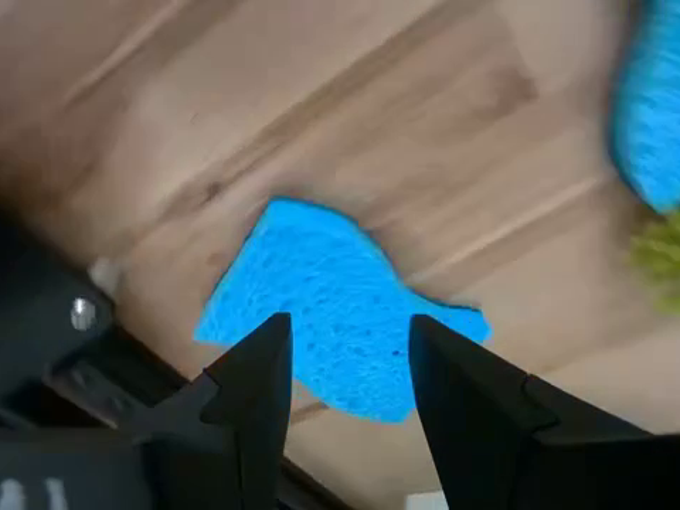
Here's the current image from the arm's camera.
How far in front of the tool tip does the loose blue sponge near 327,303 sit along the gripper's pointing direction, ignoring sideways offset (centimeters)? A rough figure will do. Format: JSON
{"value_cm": 7}
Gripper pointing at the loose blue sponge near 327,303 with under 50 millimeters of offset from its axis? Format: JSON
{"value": true}
